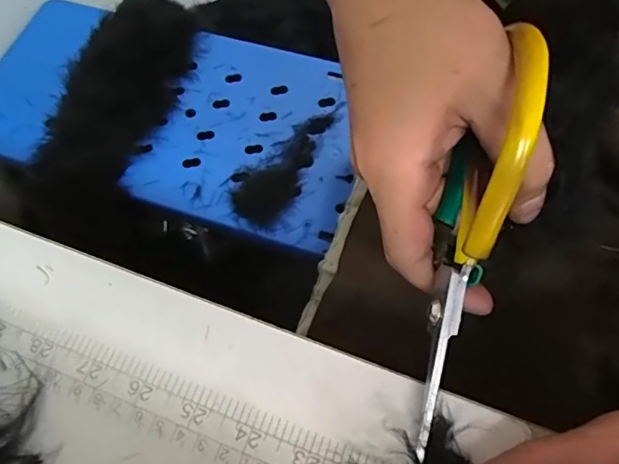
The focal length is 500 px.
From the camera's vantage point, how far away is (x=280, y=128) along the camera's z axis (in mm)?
639

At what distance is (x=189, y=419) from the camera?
20.8 cm

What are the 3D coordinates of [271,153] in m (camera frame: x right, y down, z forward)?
(-0.047, -0.097, 0.619)

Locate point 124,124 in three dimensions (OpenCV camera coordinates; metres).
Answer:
(-0.237, -0.138, 0.623)

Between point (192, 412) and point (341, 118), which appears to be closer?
point (192, 412)

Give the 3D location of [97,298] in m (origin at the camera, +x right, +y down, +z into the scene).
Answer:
(-0.100, 0.031, 0.229)

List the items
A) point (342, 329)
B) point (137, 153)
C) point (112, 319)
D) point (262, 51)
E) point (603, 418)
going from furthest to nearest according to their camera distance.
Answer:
point (262, 51) > point (137, 153) > point (342, 329) > point (112, 319) > point (603, 418)

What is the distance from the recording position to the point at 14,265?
0.235 meters

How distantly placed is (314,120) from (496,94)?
44.9cm

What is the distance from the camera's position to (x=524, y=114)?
188 mm

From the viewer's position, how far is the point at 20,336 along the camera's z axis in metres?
0.220

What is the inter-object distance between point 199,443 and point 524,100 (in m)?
0.185

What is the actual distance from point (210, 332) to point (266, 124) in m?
0.455

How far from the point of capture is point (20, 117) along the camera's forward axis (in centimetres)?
63.5

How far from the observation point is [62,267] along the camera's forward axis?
0.234 meters

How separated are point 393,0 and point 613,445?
0.183m

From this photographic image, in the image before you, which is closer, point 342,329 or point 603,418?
point 603,418

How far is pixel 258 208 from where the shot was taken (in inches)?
23.01

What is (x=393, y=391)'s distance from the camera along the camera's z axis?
0.216 meters

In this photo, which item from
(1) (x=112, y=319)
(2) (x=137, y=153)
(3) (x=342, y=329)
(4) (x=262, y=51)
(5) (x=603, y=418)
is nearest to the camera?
(5) (x=603, y=418)

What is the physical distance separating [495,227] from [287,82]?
0.517m

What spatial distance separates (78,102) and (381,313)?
0.463 meters

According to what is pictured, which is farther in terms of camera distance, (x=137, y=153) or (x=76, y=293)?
(x=137, y=153)
